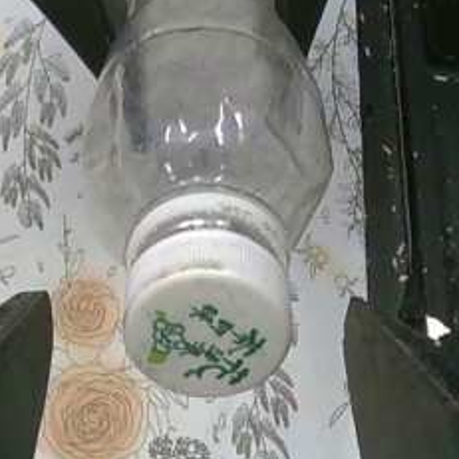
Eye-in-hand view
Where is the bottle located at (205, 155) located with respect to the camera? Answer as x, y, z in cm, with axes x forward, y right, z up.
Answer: [15.2, 0.0, 1.3]
